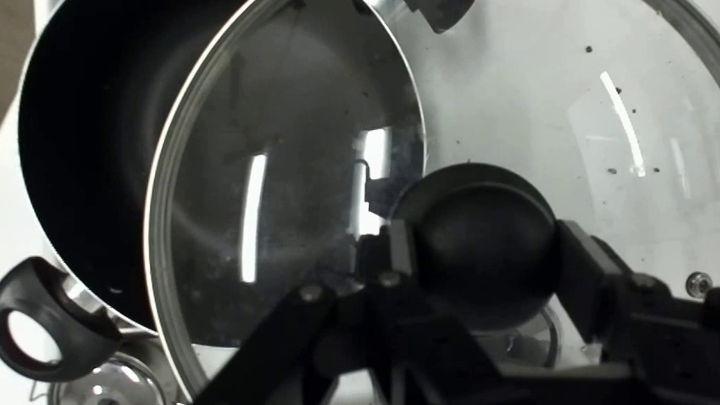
How much further from the camera does the spot at (174, 13) appear to be than the spot at (279, 384)? Use centimeters.
Answer:
26.9
How far back from the lens is the knob at (479, 250)? Use centimeters.
Answer:
15.5
How far does the camera sit from the spot at (294, 56)? Use centimeters.
Answer:
21.9
Which is farther away in this picture, the spot at (709, 115) or the spot at (190, 244)?
Answer:
spot at (709, 115)
Need depth of the spot at (161, 32) from the camera. Use centimeters.
Answer:
37.2
